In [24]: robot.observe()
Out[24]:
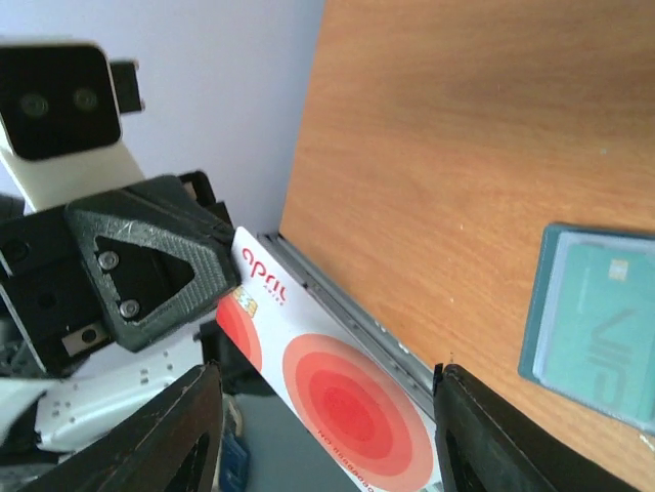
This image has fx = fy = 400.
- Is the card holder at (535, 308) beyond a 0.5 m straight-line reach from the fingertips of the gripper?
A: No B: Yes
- A
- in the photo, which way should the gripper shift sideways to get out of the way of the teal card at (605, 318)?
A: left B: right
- A
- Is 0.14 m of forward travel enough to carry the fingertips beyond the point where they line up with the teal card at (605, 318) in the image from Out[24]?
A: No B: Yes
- B
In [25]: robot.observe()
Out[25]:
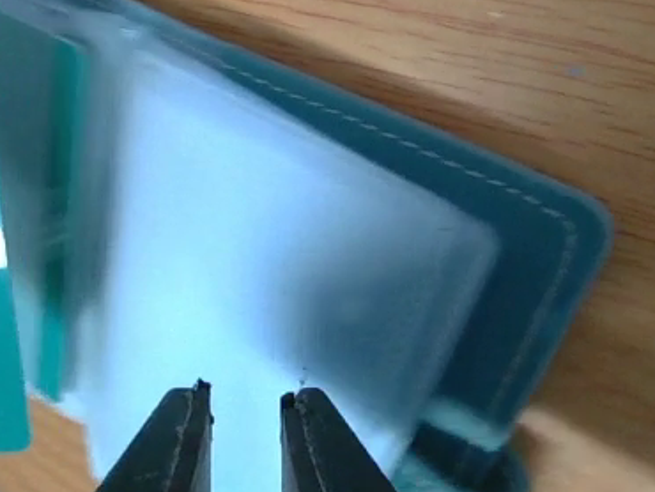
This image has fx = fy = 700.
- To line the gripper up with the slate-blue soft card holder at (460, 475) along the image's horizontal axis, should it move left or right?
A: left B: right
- B
